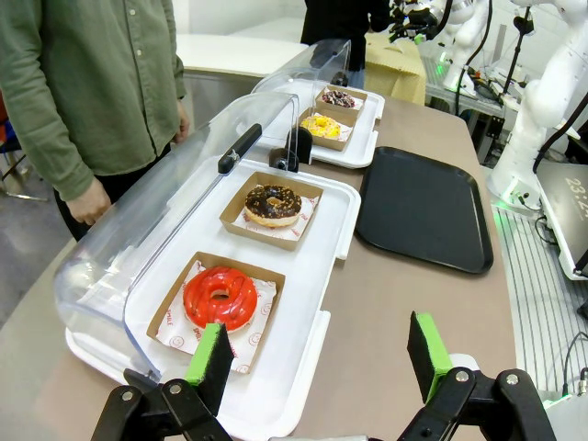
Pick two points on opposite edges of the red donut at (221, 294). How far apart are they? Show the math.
Real span ≈ 9.6 cm
Edge pixels: (183, 293), (256, 303)
Apparent span = √((256 − 183)² + (303 − 293)²) = 74 px
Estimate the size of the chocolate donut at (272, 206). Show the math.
Real span ≈ 9.4 cm
Edge pixels: (245, 205), (300, 205)
Apparent span = 300 − 245 = 55 px
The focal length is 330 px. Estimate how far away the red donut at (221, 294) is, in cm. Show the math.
Depth = focal length × real span / apparent span = 330 × 9.6 / 74 = 42.8 cm
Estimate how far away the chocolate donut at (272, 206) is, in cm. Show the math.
Depth = focal length × real span / apparent span = 330 × 9.4 / 55 = 56.4 cm
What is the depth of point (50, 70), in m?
0.418
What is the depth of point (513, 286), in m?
0.570
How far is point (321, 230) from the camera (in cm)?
57.8
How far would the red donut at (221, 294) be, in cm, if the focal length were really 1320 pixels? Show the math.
Depth = focal length × real span / apparent span = 1320 × 9.6 / 74 = 171.2 cm
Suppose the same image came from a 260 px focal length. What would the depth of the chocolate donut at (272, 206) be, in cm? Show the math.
Depth = focal length × real span / apparent span = 260 × 9.4 / 55 = 44.4 cm
